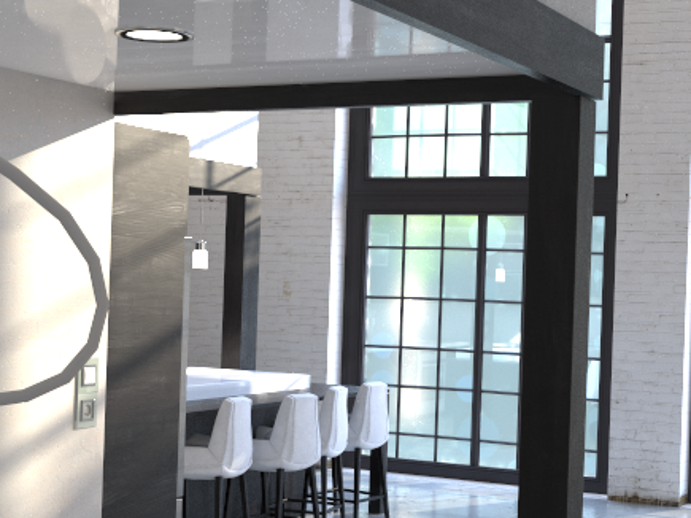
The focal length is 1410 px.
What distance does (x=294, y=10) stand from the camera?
3564 millimetres

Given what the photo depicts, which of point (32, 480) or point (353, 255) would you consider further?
point (353, 255)

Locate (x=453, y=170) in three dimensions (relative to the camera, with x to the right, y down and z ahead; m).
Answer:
(0.90, -0.74, 11.85)

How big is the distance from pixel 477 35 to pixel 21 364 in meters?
2.15

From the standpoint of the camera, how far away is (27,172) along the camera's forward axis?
483cm

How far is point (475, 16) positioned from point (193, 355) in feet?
30.8

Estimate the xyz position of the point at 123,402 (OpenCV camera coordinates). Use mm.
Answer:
(-868, 561, 5473)

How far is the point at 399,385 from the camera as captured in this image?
1200 cm

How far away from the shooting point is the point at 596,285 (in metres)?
11.3

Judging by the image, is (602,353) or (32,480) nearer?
(32,480)

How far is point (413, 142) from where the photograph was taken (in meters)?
12.0

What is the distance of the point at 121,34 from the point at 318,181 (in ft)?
26.7

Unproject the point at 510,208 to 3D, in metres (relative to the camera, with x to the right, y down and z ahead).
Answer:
(1.35, -0.41, 11.54)

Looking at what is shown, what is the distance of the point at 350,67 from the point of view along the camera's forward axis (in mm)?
4482

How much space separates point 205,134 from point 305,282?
2.90 meters

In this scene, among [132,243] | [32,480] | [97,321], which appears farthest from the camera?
[132,243]

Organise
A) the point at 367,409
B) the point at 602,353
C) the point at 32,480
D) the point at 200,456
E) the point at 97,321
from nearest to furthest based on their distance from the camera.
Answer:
the point at 97,321 → the point at 32,480 → the point at 200,456 → the point at 367,409 → the point at 602,353

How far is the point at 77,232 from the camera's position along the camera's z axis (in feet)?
1.44

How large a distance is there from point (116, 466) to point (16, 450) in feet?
2.29

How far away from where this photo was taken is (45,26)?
390 centimetres

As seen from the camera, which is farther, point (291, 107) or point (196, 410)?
point (196, 410)

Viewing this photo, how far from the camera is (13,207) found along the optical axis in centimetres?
477

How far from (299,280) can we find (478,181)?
177 cm
